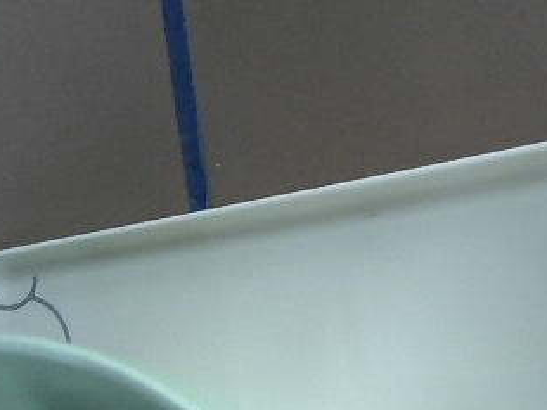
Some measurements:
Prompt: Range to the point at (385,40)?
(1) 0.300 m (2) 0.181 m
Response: 1

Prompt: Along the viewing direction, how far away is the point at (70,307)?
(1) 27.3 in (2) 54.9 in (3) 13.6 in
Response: 3

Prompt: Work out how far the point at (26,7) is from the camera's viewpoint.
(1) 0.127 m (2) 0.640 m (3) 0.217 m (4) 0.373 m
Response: 4

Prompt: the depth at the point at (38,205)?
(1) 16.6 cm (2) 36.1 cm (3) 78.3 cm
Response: 2

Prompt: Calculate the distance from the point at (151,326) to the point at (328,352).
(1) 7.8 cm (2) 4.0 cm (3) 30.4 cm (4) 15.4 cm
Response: 1

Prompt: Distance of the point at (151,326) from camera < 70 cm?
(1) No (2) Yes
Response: 2

